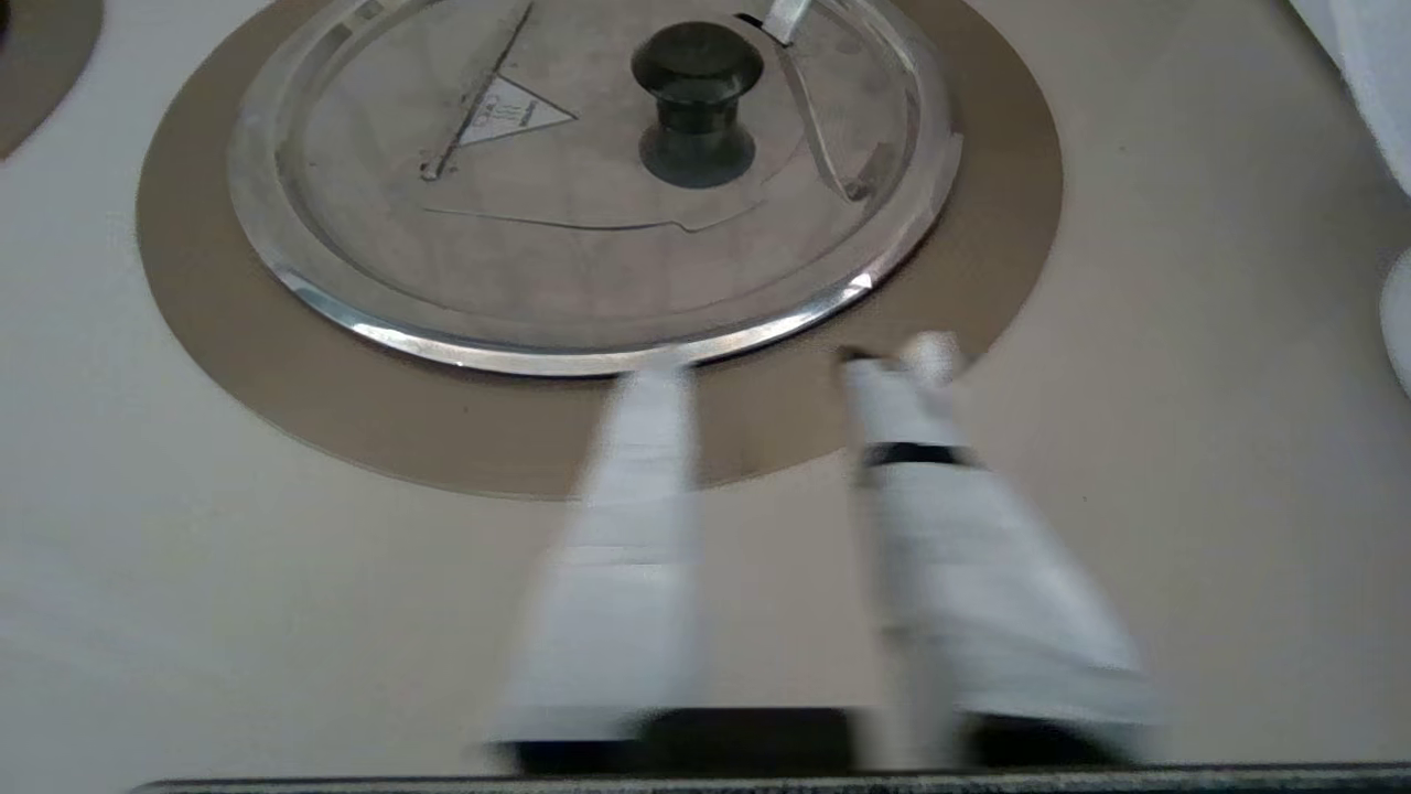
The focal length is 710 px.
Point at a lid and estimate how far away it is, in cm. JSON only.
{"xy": [573, 244], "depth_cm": 21.6}
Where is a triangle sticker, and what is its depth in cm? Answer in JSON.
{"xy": [507, 110], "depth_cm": 25.1}
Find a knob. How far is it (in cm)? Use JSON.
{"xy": [698, 100], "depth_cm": 22.6}
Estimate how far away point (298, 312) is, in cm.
20.2
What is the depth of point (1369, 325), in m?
0.197
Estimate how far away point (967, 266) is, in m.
0.211
